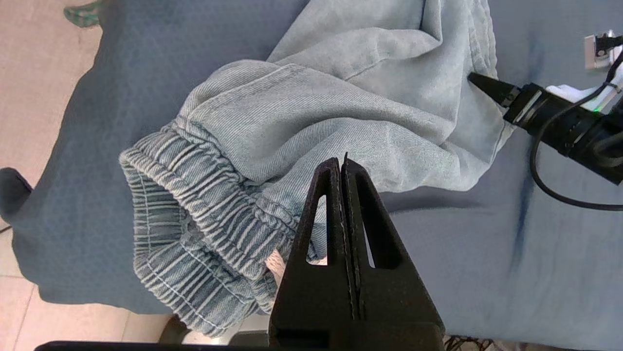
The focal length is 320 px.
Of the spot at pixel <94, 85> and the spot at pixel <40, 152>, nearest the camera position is the spot at pixel <94, 85>.
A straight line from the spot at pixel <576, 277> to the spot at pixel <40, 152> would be 120 centimetres long.
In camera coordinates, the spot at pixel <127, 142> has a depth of 26 centimetres.
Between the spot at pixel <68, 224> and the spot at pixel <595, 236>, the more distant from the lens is the spot at pixel <595, 236>.
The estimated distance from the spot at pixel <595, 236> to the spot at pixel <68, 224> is 76 centimetres.
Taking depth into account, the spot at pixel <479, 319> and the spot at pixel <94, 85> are 55 centimetres apart.
